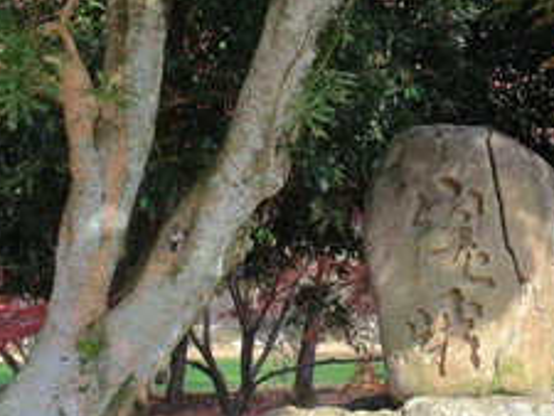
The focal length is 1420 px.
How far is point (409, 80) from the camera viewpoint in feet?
36.2

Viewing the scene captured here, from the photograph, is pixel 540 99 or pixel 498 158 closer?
pixel 498 158

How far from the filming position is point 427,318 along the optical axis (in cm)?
994

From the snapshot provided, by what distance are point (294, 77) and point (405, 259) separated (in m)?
2.25

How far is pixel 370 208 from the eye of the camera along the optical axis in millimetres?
10288

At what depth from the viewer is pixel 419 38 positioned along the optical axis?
11532 mm

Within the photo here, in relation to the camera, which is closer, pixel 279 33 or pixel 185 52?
pixel 279 33

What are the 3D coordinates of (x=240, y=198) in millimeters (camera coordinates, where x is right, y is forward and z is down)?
(-216, 8365, -59)

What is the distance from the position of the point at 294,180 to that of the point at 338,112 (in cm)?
64

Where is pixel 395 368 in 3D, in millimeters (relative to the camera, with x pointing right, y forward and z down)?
(836, 10024, 1129)

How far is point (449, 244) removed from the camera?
9879 mm

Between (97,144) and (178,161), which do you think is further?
(178,161)

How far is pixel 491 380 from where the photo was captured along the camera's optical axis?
968 centimetres

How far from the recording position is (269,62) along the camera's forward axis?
8.24 metres

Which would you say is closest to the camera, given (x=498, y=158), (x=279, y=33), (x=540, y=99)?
(x=279, y=33)

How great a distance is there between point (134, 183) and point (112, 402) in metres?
1.31

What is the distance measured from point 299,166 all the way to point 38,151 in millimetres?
1923

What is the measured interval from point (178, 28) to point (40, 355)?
324 centimetres

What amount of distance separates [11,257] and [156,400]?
44.8 ft

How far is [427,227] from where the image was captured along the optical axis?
9984 millimetres

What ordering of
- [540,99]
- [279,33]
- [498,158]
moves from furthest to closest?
[540,99] > [498,158] > [279,33]

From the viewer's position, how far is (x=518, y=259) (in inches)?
384

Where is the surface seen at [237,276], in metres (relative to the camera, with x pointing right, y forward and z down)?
(-0.38, 13.72, 0.66)
